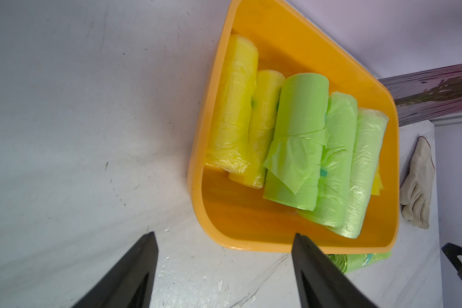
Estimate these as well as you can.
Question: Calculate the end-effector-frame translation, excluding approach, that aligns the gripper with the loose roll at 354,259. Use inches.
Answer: 6.8 inches right, then 6.7 inches down.

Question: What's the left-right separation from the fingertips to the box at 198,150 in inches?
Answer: 1.1 inches left.

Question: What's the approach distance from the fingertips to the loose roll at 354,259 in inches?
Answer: 3.9 inches.

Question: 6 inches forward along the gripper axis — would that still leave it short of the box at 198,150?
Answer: No.

